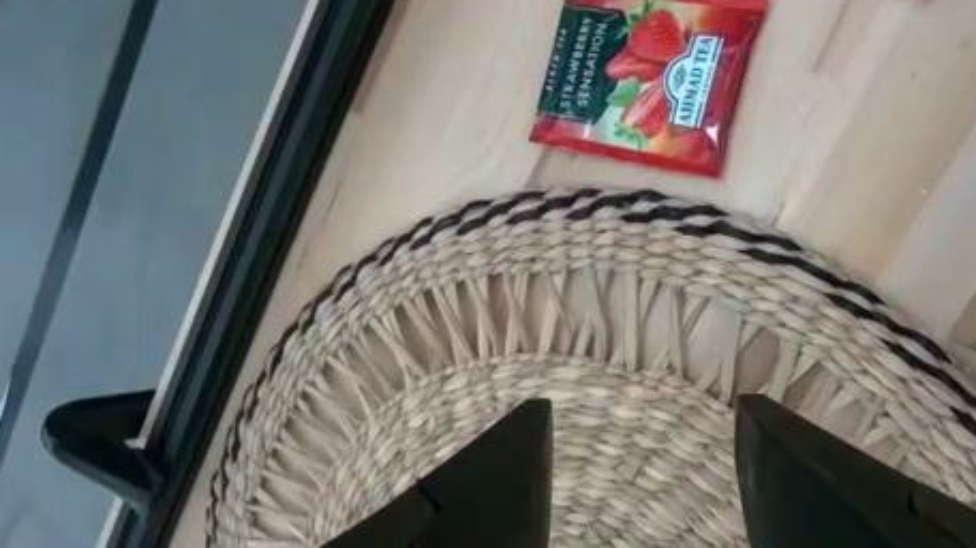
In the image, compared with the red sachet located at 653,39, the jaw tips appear lower.
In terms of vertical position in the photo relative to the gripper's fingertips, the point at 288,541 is further down.
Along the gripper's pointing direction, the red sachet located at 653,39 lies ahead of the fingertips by 0.169 m.
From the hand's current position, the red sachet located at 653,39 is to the right.
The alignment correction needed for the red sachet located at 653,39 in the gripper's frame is 0.014 m to the right and 0.062 m up.
